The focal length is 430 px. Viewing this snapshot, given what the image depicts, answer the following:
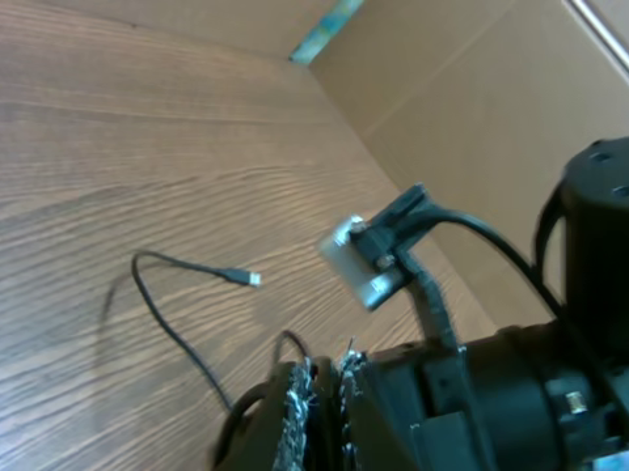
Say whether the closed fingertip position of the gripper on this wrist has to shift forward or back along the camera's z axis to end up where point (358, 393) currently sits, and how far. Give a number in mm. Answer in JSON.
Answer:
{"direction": "back", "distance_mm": 19}

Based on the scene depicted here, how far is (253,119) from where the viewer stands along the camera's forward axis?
0.67 metres

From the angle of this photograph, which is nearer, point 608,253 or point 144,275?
point 608,253

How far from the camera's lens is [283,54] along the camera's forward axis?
0.89 metres

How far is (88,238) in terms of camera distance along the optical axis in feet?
1.21

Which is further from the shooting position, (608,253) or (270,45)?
(270,45)

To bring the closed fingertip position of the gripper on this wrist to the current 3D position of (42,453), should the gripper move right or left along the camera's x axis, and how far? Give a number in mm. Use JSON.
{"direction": "left", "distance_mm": 170}

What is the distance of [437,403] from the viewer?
0.14 metres

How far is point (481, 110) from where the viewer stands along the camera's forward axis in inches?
31.10

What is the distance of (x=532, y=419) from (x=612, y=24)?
30.07 inches

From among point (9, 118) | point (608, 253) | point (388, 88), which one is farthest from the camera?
point (388, 88)

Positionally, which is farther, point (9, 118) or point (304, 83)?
point (304, 83)

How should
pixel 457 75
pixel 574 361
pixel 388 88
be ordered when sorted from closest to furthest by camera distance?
pixel 574 361 → pixel 457 75 → pixel 388 88

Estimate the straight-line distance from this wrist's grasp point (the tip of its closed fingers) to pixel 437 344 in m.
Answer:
0.07

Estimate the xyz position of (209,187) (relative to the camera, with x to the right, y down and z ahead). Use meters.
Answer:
(-0.124, -0.057, 0.509)

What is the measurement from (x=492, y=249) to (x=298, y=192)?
0.44m

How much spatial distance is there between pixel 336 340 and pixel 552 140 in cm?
54.8

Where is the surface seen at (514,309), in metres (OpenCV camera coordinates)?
(0.400, 0.148, 0.833)

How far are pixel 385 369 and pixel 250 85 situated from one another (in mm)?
667

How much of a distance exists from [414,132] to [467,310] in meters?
0.37

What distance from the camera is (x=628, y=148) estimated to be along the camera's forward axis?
0.15m

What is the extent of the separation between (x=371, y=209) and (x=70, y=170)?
49.6 cm

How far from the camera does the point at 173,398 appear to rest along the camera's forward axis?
1.112 ft

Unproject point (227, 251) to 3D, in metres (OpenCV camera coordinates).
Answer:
(-0.095, 0.018, 0.468)

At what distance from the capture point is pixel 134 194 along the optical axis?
0.43 meters

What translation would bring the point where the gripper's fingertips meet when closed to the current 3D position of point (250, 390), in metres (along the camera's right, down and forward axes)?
(-0.061, 0.108, 0.294)

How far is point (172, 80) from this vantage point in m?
0.58
